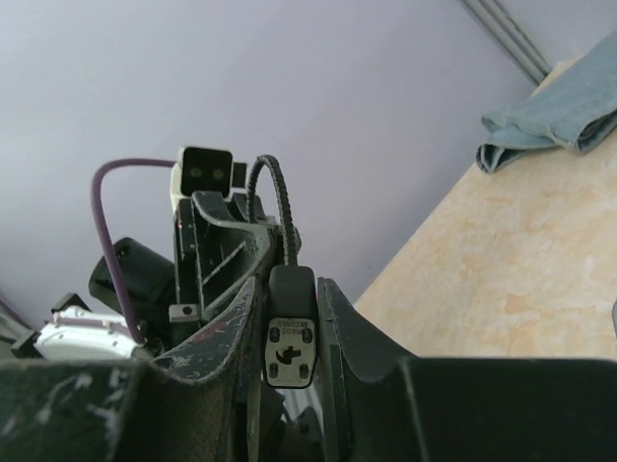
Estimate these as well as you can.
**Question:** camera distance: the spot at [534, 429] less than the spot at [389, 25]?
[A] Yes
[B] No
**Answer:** [A] Yes

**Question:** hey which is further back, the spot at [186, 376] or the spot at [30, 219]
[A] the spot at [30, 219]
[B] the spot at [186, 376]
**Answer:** [A] the spot at [30, 219]

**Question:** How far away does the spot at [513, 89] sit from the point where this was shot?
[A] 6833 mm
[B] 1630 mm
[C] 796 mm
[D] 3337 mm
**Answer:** [C] 796 mm

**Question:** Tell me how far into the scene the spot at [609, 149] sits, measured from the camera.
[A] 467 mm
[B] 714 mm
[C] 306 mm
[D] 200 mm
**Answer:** [A] 467 mm

